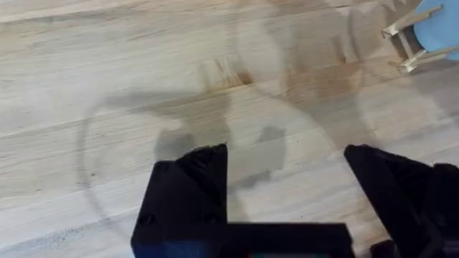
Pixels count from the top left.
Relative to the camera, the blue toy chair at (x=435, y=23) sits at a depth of 0.404 m.
